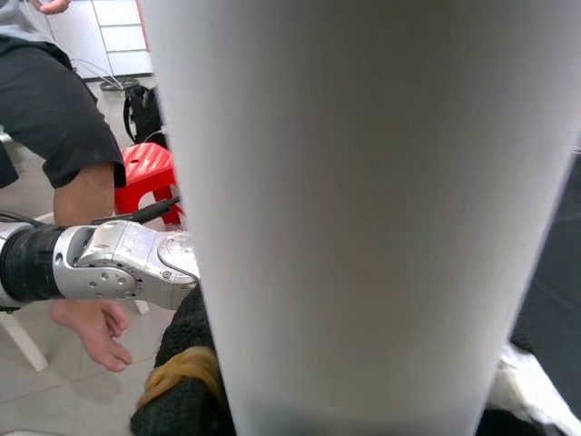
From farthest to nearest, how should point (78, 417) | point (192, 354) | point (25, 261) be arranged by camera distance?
point (78, 417)
point (25, 261)
point (192, 354)

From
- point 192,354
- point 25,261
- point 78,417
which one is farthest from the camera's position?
point 78,417

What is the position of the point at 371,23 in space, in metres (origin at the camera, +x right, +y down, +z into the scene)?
(0.009, -0.023, 0.044)

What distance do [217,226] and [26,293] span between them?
27.7 centimetres

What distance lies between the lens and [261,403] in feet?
0.215

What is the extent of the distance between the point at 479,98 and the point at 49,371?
1.444 meters

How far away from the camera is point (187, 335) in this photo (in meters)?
0.073

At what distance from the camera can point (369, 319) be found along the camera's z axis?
54mm

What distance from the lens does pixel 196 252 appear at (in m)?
0.062

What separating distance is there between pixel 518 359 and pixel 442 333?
2.4 centimetres

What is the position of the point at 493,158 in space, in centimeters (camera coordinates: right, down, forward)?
(2.6, -0.7, 4.7)

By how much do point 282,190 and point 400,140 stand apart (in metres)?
0.017

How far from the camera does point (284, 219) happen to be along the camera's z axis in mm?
50

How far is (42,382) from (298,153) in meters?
1.416

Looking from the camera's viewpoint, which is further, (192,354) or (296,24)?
(192,354)

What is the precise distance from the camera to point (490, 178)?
0.158ft

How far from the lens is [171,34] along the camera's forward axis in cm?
4.8

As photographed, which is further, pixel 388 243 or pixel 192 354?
pixel 192 354

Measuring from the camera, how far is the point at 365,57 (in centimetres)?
4.5

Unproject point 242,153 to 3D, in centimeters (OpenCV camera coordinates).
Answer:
(-0.7, -0.8, 4.9)

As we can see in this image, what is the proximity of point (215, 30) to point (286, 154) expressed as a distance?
0.72 inches

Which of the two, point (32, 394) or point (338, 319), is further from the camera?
point (32, 394)

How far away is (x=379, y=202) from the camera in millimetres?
48
